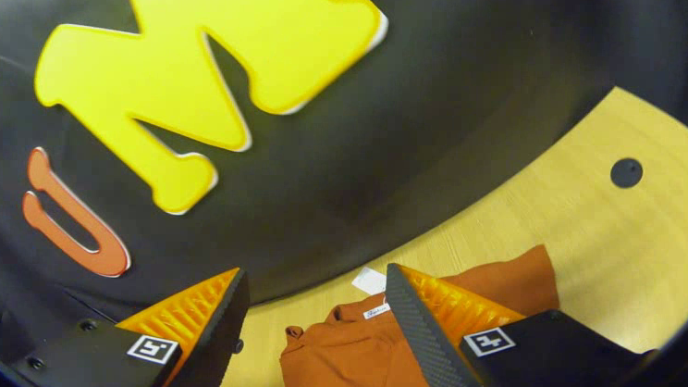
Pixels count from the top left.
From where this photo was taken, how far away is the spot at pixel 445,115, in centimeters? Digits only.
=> 31.5
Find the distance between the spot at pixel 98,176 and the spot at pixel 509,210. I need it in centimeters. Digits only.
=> 64.3
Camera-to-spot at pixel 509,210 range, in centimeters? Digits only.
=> 44.8
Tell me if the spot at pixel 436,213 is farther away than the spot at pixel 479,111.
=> Yes
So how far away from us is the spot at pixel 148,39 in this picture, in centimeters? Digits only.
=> 21.3
